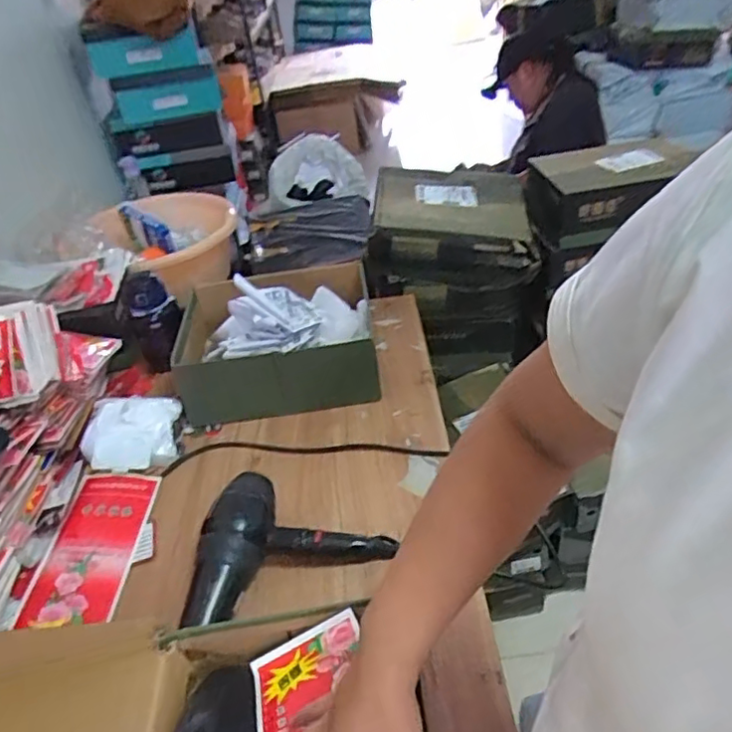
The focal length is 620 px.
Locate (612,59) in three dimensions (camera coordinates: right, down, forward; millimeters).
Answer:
(999, -1242, 2536)

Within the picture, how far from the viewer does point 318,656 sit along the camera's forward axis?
0.58 m

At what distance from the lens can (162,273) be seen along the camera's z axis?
1.33 metres

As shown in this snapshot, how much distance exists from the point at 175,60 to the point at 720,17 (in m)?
1.97

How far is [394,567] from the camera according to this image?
0.46m

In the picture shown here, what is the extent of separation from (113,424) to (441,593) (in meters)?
0.69

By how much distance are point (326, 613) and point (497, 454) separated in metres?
0.28

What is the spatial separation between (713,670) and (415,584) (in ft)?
0.89

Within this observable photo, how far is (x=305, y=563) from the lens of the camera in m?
0.79

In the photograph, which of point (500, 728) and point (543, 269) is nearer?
point (500, 728)

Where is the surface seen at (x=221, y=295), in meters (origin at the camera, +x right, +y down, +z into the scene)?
(-0.268, -0.129, 1.156)

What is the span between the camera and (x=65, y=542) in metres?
0.84

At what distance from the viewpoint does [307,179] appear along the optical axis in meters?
2.50

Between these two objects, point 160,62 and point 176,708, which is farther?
point 160,62

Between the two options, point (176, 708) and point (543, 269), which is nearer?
point (176, 708)

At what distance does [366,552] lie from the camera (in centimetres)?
78.3

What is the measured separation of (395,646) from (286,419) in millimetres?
616

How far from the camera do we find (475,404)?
1.41 meters

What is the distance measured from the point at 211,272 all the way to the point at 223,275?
6.4 cm

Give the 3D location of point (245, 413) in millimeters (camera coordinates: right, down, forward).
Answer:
(-200, 79, 1029)

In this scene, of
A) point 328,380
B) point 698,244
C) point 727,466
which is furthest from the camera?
point 328,380

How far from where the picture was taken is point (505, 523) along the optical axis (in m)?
0.44

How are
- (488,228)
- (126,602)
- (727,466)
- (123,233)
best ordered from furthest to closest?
(123,233) → (488,228) → (126,602) → (727,466)
